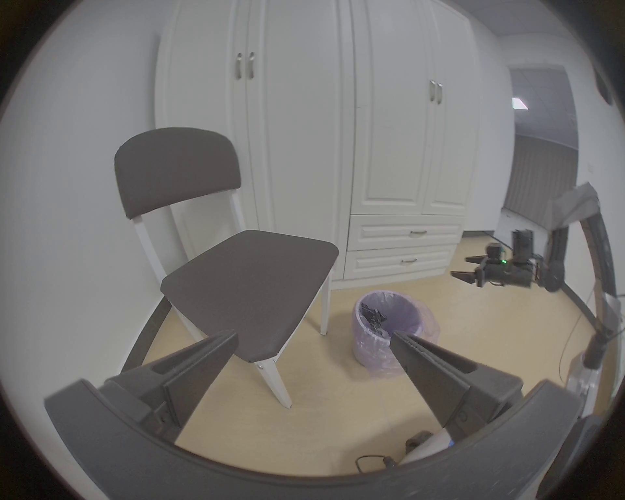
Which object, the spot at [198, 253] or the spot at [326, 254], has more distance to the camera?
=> the spot at [198, 253]
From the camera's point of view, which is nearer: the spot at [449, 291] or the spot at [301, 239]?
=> the spot at [301, 239]
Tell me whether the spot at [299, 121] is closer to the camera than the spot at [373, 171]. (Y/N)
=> Y
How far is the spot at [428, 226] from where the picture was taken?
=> 31.4 in
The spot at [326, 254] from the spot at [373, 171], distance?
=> 17.5 in
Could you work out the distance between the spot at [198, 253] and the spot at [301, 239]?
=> 21.5 in
